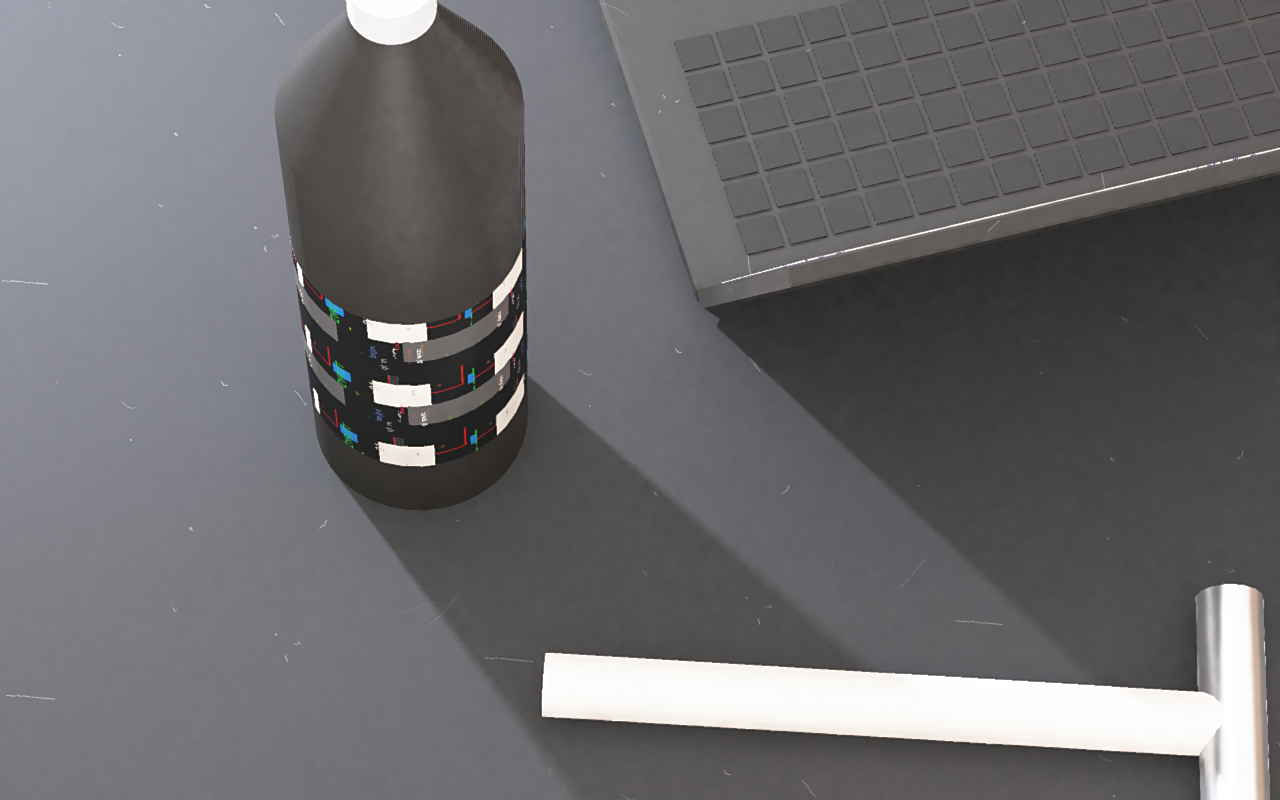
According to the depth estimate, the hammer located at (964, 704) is 1.3m from the camera.
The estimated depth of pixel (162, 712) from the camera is 1.3m.
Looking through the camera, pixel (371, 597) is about 1.4m away.
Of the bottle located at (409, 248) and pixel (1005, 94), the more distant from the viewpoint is pixel (1005, 94).
